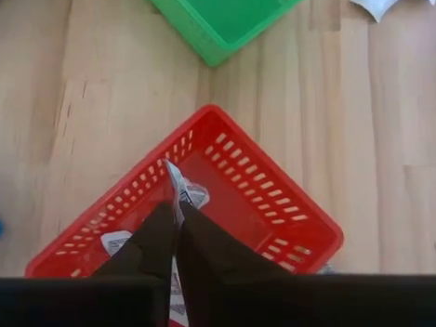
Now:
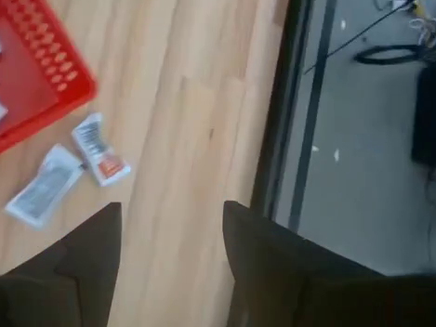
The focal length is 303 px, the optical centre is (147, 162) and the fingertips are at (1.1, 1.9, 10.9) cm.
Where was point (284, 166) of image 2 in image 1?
out of view
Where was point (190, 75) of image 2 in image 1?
[413, 164]
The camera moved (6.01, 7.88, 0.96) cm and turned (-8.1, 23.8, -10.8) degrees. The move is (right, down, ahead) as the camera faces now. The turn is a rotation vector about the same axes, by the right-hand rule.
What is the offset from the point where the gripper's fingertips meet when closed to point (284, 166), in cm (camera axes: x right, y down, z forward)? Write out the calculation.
Match in image 1: out of view, so can't triangulate
Estimated depth ≈ 31.0 cm
Right of the camera = (x − centre x) × depth / focal length = (284 − 147) × 31.0 / 303 = 14.0 cm
Down from the camera = (y − centre y) × depth / focal length = (166 − 162) × 31.0 / 303 = 0.4 cm
Offset = (right, down, depth) − fingertips = (14.0, 0.4, 31.0) − (1.1, 1.9, 10.9) = (12.9, -1.5, 20.1) cm
If I closed now, would that point be between the fingertips? no
